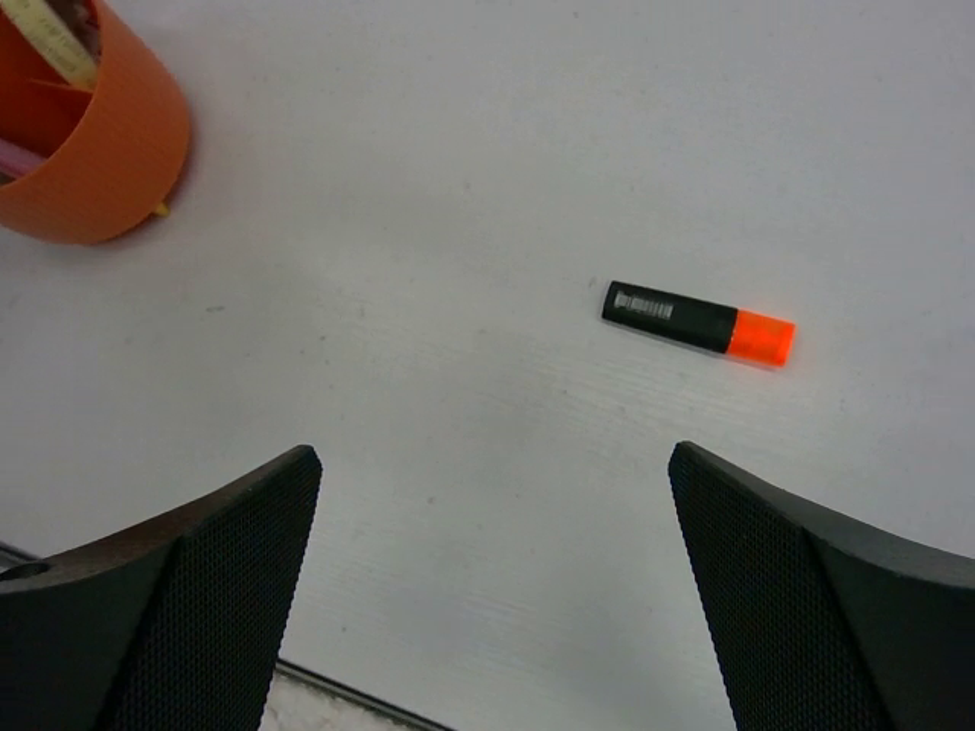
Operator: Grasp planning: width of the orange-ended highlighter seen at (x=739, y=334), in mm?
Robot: 26 millimetres.
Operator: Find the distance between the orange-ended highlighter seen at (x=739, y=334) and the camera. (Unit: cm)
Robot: 33.1 centimetres.
